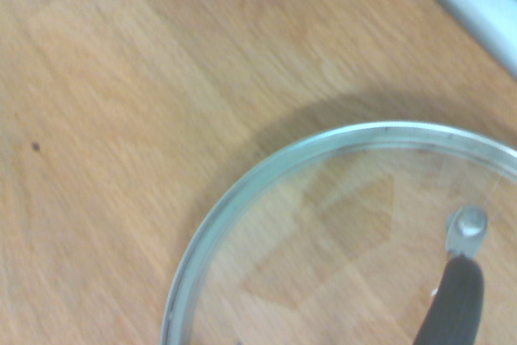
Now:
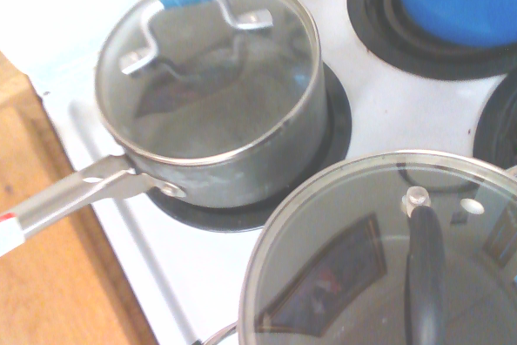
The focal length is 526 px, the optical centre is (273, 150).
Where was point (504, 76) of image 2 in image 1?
out of view
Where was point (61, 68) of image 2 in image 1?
out of view
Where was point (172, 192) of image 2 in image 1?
out of view
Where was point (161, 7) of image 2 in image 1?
out of view
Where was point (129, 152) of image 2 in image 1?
out of view
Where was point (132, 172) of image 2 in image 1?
out of view
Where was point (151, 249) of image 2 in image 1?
out of view
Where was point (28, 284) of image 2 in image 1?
out of view
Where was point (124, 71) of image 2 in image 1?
out of view
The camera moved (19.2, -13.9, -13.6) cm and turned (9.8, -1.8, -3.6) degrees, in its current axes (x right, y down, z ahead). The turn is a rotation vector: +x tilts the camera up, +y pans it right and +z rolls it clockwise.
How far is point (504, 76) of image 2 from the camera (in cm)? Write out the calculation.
In image 1: out of view, so can't triangulate
Depth by eye ≈ 43.2 cm
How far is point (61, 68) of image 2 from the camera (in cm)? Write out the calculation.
In image 1: out of view, so can't triangulate
Depth by eye ≈ 48.9 cm
